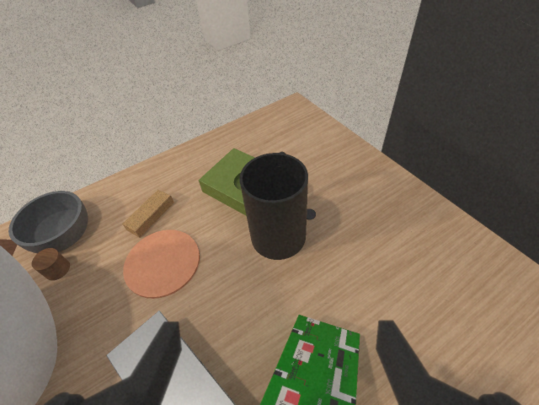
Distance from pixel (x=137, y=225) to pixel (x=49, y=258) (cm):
10.7 centimeters
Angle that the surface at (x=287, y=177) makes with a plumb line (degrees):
0°
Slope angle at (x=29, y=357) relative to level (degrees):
79°
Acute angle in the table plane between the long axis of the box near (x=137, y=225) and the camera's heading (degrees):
36°
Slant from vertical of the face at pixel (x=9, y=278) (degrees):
1°
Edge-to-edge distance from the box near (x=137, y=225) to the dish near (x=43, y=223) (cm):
5.3 centimeters
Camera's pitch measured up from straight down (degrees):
40°
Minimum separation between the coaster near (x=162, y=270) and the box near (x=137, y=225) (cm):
0.7 centimeters
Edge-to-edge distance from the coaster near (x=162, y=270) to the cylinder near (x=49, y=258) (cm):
7.4 centimeters
